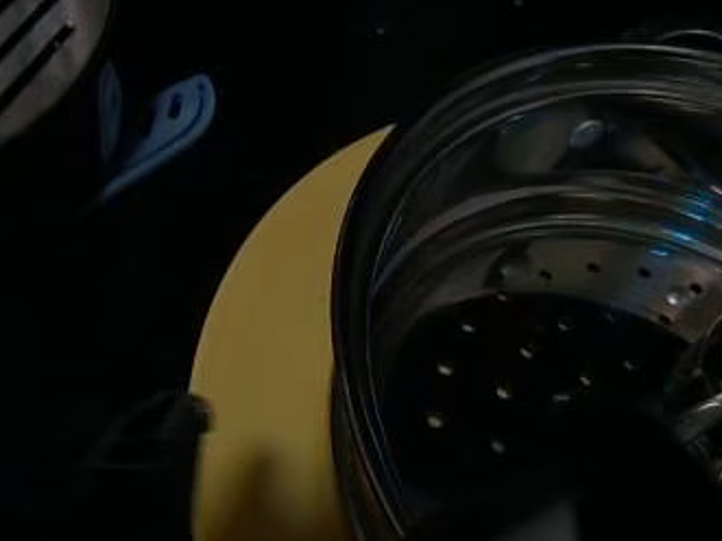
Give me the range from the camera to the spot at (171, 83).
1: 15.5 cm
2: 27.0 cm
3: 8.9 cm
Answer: 2
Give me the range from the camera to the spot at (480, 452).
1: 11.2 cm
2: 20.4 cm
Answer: 2
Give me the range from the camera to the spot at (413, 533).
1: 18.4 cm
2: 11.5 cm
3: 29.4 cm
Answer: 2
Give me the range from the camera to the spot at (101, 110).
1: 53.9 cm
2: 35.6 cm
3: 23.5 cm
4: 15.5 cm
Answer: 3
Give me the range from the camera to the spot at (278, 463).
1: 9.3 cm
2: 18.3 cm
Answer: 2
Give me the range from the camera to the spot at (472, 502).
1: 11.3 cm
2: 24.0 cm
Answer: 1
